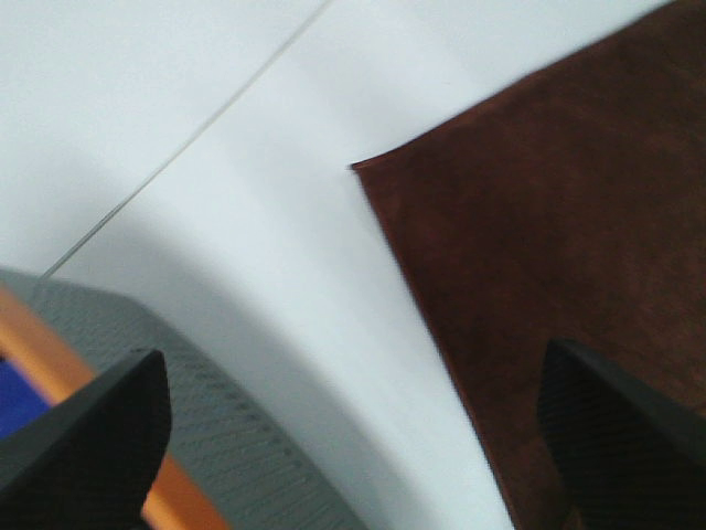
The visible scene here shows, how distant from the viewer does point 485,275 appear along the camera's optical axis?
37.8cm

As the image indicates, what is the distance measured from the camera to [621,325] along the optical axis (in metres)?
0.35

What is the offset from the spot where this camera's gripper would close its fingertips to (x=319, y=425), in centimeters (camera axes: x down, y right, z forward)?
(10.0, -2.3, 27.1)

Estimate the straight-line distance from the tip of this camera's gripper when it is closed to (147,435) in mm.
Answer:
42

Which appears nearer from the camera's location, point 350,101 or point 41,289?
point 41,289

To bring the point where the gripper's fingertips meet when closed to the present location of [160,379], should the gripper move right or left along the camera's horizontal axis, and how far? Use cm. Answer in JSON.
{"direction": "left", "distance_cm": 4.0}

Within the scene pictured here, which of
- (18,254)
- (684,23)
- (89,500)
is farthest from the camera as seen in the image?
(18,254)

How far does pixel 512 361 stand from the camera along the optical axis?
14.31 inches

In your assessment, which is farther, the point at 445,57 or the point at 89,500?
the point at 445,57

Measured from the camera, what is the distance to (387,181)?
1.338 feet

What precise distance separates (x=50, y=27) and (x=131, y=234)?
0.782ft

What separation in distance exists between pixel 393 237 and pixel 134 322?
191 millimetres

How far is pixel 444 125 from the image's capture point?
405 millimetres

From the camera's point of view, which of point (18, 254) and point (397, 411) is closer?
point (397, 411)

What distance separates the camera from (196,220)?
451mm

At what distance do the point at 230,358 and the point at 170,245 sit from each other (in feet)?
0.36

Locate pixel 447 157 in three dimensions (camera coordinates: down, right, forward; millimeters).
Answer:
(-61, 71, 400)

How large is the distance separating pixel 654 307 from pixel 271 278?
0.27 metres

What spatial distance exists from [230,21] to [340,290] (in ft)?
0.85

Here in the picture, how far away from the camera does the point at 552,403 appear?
0.12 meters

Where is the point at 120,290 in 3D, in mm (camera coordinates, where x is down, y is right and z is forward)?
(42, -192, 457)

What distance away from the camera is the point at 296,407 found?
0.40m

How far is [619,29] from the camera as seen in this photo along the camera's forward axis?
0.39 m

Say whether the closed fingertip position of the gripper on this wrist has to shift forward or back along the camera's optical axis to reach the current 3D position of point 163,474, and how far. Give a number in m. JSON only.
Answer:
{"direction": "forward", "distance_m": 0.101}

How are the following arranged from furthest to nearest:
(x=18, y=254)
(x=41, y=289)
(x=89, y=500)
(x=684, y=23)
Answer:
(x=18, y=254) > (x=684, y=23) > (x=41, y=289) > (x=89, y=500)

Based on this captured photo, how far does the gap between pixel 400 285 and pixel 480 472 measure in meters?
0.13

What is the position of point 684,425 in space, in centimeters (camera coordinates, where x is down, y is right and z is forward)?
(2.8, 5.0, 8.3)
